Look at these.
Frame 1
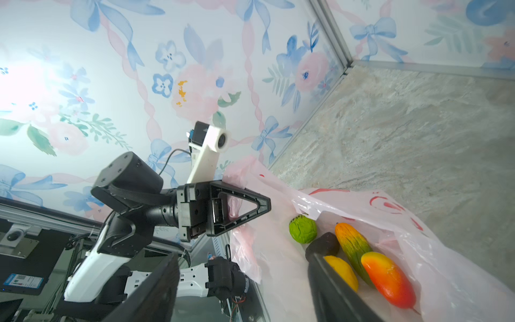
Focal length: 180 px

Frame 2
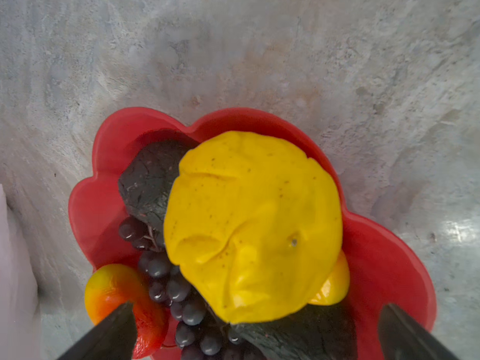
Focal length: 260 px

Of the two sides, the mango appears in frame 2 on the left.
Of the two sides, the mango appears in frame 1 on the right.
